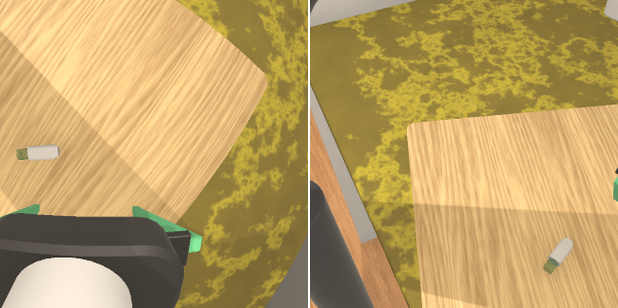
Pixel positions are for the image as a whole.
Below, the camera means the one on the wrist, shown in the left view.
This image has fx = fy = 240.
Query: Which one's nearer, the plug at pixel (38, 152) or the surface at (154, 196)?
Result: the plug at pixel (38, 152)
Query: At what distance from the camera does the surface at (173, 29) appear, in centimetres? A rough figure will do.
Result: 26 cm
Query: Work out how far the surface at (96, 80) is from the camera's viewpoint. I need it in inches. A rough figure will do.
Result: 10 in
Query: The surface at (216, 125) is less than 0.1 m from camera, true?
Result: no
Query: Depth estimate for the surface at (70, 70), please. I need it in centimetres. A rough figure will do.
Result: 25 cm
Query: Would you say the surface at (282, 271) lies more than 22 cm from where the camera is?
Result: yes
